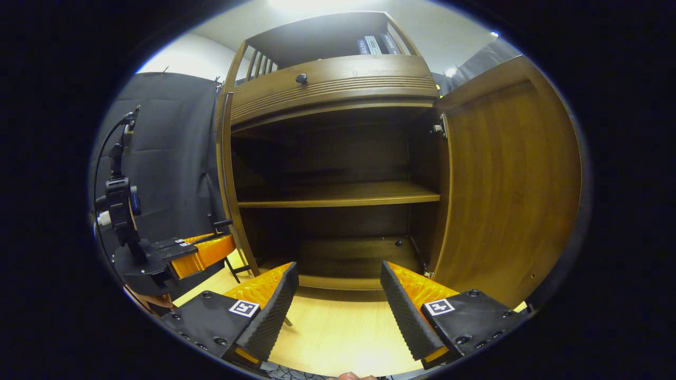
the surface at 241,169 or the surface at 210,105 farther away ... the surface at 210,105
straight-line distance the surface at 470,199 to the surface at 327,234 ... 592 mm
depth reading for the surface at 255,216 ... 482 mm
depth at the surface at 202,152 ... 726 mm
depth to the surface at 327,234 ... 708 mm
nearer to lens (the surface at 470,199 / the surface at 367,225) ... the surface at 470,199
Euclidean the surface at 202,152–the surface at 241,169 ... 631 mm
